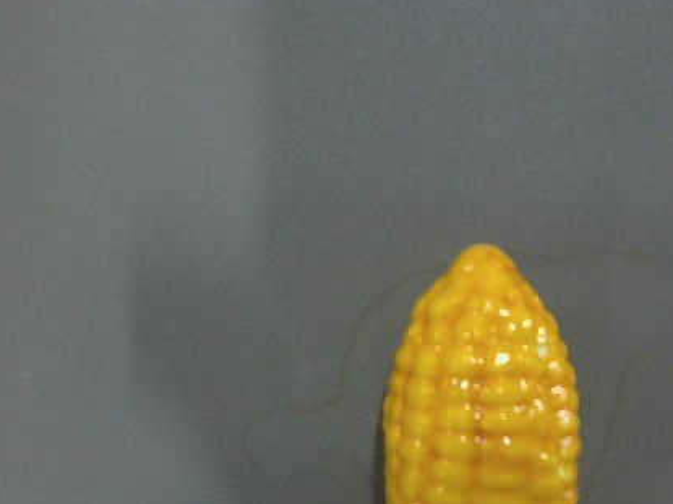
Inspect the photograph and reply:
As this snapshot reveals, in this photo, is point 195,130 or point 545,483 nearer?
point 545,483

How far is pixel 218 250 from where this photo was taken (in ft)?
0.56

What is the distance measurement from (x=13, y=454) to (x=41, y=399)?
0.01 meters

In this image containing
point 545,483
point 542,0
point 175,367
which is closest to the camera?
point 545,483

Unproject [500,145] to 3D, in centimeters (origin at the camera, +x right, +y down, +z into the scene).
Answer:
(3.6, -2.3, 16.0)

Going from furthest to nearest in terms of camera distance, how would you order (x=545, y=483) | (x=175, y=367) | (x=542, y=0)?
(x=175, y=367)
(x=542, y=0)
(x=545, y=483)

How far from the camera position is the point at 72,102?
0.17 metres

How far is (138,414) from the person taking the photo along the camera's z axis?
7.00 inches

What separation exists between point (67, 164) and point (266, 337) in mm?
59

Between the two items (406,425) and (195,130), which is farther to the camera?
(195,130)

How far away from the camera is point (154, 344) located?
17.5cm

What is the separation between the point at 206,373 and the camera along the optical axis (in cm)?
17.5

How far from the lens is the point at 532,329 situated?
0.13m

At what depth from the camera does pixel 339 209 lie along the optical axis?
16.6 cm

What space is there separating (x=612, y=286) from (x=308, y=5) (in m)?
0.09

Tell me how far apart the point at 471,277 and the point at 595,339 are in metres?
0.05

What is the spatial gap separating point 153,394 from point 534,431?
91 mm

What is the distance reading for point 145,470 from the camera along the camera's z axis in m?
0.18

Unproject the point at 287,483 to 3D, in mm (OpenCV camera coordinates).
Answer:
(-11, 53, 176)

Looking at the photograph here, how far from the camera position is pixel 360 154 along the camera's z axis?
0.16m

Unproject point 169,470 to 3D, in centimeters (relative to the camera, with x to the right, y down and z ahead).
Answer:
(-3.8, 5.0, 17.9)

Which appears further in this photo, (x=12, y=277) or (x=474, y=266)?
(x=12, y=277)

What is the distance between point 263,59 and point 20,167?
59 millimetres
